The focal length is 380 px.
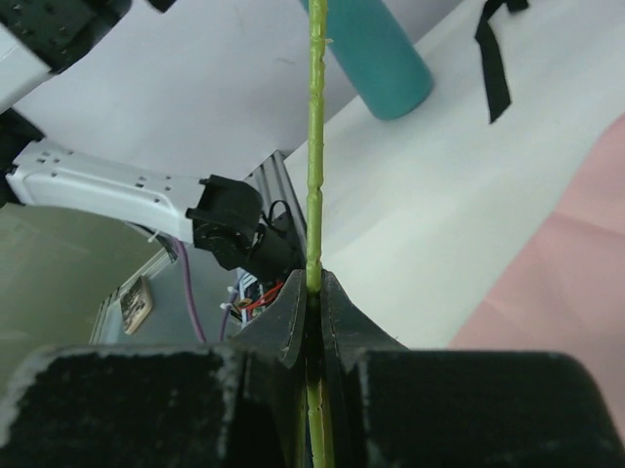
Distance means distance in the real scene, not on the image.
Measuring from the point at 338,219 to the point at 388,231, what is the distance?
3.58 inches

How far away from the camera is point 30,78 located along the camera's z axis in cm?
29.5

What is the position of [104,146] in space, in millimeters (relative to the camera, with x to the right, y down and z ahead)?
(-386, -164, 689)

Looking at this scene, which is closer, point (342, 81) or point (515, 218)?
point (515, 218)

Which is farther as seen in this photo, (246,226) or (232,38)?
(232,38)

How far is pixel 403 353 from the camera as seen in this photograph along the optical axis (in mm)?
34

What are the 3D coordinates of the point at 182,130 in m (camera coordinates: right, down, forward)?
(-0.247, -0.195, 0.696)

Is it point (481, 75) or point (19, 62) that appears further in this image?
point (481, 75)

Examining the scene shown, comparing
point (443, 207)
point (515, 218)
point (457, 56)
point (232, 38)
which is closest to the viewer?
point (515, 218)

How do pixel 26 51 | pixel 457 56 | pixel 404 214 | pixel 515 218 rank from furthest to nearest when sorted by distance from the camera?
pixel 457 56
pixel 404 214
pixel 515 218
pixel 26 51

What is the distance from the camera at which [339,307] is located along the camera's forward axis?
0.102 metres

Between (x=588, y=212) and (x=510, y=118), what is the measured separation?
0.157 meters

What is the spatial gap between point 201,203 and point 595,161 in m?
0.376

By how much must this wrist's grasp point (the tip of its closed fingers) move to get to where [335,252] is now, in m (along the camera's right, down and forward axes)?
(0.024, 0.002, 0.326)

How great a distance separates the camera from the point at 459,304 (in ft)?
1.081

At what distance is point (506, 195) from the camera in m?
0.360

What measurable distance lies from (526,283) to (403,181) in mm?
204

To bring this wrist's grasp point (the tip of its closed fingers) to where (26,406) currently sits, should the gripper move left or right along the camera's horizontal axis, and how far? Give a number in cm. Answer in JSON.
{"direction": "left", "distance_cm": 2.3}

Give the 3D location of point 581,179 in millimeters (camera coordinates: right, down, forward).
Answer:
(219, -47, 313)

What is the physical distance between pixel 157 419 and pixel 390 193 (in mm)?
456

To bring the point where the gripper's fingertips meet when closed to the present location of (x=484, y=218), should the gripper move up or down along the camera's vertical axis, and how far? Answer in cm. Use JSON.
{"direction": "up", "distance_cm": 3.4}

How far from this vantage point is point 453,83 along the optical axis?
1.668 feet

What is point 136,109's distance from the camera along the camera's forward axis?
2.161 ft

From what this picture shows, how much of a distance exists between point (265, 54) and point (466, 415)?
2.299 feet

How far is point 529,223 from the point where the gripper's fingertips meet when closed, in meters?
0.259

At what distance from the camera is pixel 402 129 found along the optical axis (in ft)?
1.720

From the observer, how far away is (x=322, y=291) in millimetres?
116
